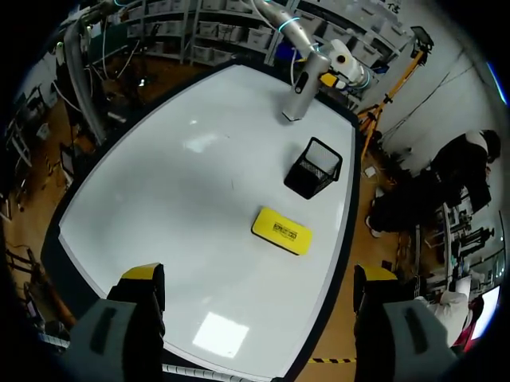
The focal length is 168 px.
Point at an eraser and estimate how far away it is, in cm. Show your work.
Pixel: (283, 230)
Edge pixels: (276, 246), (289, 219)
Size in the image = sqrt((289 - 276)^2 + (246 - 219)^2) = 30 px
Actual size ≈ 5.4 cm
Distance from the camera = focal length * actual size / size in the image = 168 * 5.4 / 30 = 30.2 cm
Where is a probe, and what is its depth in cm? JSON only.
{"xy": [298, 95], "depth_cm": 32.2}
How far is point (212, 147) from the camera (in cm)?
35.6
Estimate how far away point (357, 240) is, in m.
1.310
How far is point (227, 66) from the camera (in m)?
0.550
